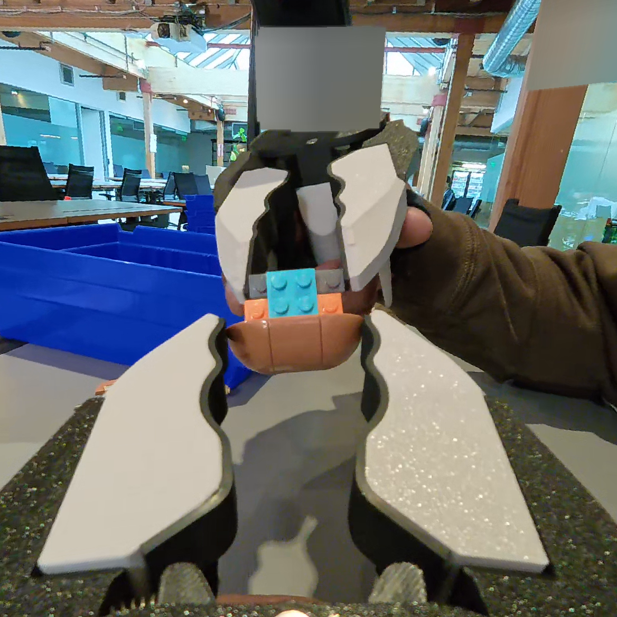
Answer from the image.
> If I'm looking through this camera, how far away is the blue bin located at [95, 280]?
Approximately 36.1 cm.
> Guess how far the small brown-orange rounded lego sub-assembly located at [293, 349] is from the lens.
Approximately 13.4 cm.
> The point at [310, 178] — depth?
Approximately 22.8 cm.
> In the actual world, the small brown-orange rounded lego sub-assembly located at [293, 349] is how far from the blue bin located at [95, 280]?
Approximately 29.0 cm.
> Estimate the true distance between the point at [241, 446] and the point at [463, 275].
Approximately 20.5 cm.
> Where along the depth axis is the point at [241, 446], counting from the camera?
Approximately 28.6 cm.
